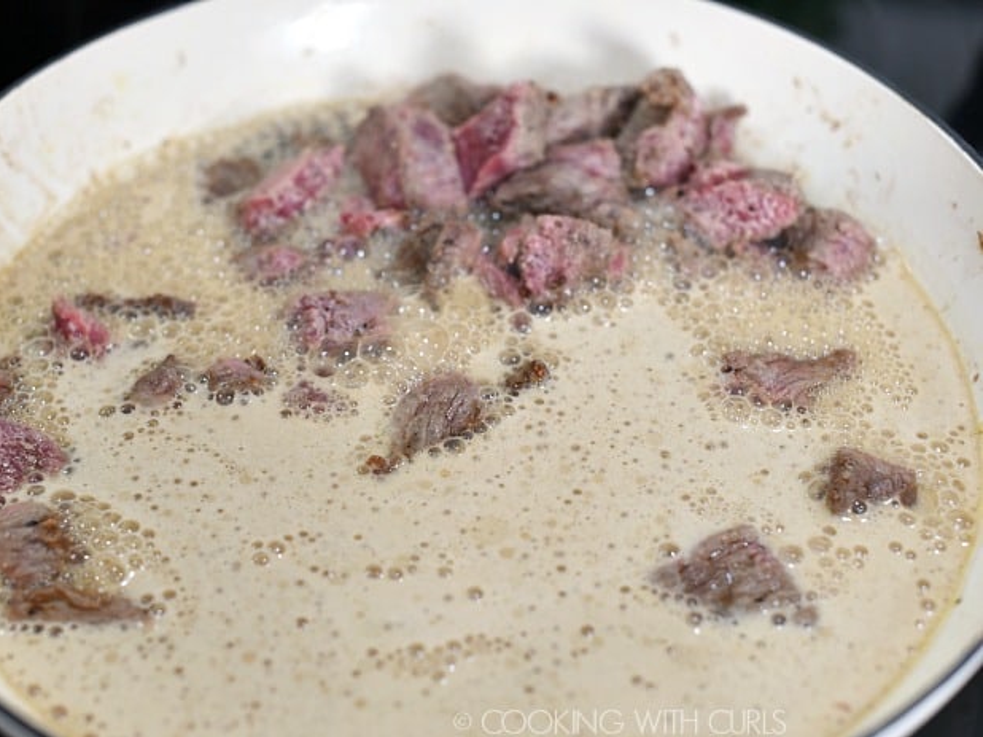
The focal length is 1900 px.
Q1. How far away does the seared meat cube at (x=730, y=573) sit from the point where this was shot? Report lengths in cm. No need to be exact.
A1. 42

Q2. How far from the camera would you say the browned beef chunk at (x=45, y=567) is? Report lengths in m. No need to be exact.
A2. 0.42

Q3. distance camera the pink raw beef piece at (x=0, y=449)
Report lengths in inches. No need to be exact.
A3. 17

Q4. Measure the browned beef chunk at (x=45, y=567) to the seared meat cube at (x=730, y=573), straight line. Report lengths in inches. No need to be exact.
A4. 6

